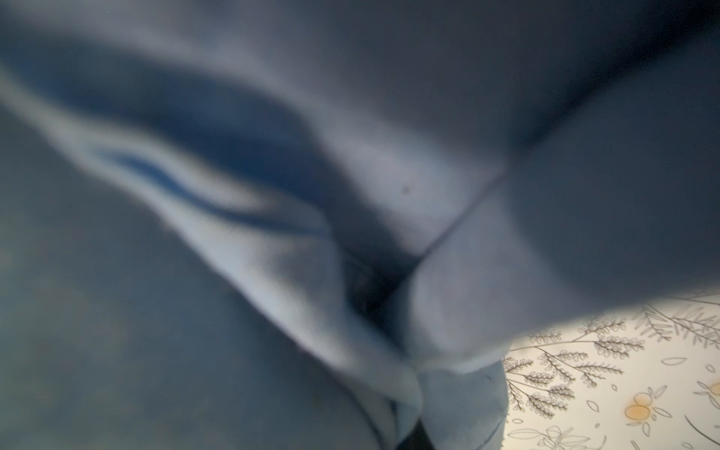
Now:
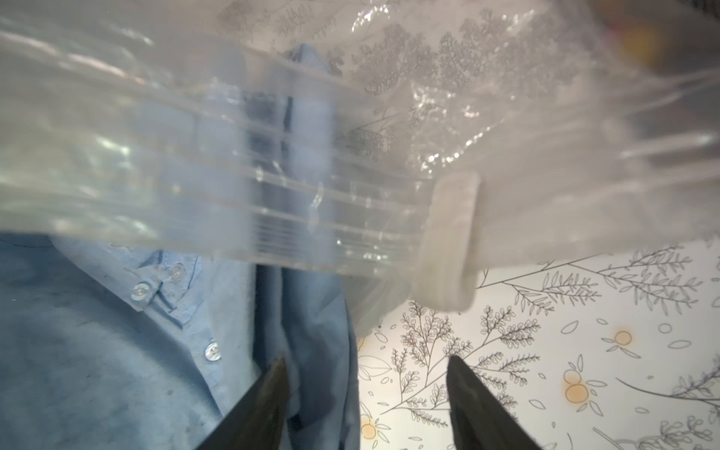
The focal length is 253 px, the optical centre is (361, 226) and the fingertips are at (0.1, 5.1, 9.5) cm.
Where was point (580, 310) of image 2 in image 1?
[696, 351]
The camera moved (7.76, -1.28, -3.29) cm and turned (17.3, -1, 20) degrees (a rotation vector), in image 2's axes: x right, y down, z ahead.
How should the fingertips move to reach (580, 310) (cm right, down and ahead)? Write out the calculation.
Match in image 1: (696, 351)
Lens distortion: small
Without the rotation = (696, 351) rotated by (-17.3, 1, -20) degrees = (798, 309)
Parallax in x = 798 - 580 = 218 px
Pixels from centre = 798 - 361 = 437 px
Depth = (focal length * move right - pixels from centre * move ahead) / parallax = (253 * 7.76 - 437 * (-3.29)) / 218 = (1963.28 - (-1437.73)) / 218 = 3401.01 / 218 = 15.6 cm
Right of the camera ≈ 13.6 cm
Down from the camera ≈ 4.9 cm
From the fingertips = (right, down, depth) - fingertips = (13.6, 4.9, 15.6) - (0.1, 5.1, 9.5) = (13.5, -0.2, 6.1) cm
Between the fingers? no
